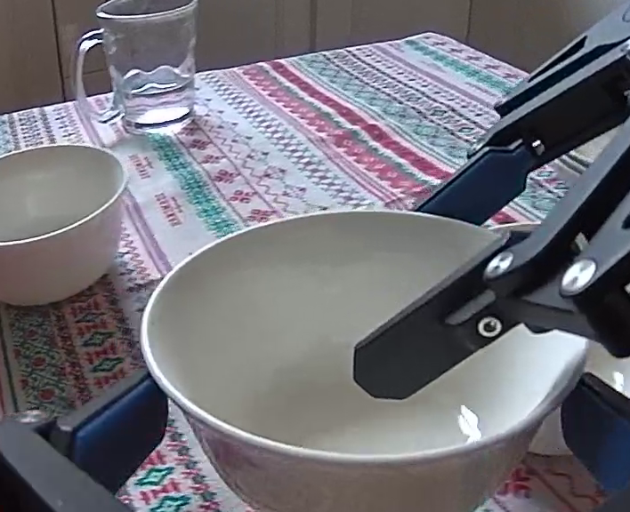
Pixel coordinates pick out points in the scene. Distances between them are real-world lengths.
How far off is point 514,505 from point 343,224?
127 millimetres

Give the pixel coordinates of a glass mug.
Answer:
(148, 64)

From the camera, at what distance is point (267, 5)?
3.704ft

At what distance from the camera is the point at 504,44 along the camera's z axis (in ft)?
4.21

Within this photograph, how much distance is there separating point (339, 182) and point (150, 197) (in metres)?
0.13

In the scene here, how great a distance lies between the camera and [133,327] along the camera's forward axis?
1.052 feet

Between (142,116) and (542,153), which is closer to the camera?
(542,153)

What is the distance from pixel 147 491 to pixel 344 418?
9.9cm

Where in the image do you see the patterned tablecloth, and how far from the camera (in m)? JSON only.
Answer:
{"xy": [339, 148], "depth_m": 0.487}

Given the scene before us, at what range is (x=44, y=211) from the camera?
0.37 metres

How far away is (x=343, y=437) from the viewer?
0.18 m

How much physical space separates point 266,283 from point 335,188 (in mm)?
248

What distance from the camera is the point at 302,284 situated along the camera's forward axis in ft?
0.66

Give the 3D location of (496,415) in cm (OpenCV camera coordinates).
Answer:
(4.7, 4.2, 16.5)

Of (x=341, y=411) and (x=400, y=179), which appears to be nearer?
(x=341, y=411)

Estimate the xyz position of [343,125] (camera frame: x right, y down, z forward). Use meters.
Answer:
(0.022, -0.103, 0.519)

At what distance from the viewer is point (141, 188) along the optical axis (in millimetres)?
438

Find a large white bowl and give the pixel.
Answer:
[340, 362]

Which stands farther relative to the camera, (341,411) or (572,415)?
(341,411)

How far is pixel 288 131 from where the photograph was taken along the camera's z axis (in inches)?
19.84
